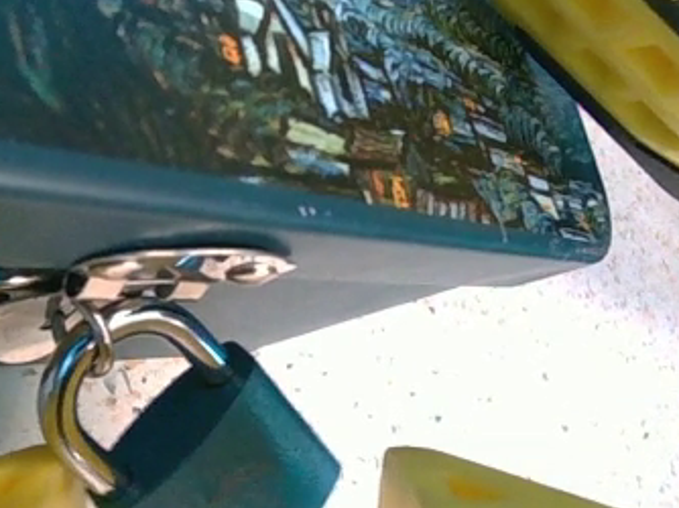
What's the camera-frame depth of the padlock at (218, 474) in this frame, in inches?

Estimated at 3.4 in.

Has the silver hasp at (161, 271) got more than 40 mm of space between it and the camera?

Yes.

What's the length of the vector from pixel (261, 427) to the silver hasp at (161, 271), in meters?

Approximately 0.025 m.

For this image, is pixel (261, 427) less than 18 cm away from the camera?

Yes.

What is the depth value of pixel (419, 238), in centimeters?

Its depth is about 8.2 cm.

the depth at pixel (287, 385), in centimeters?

Around 17.1 cm.

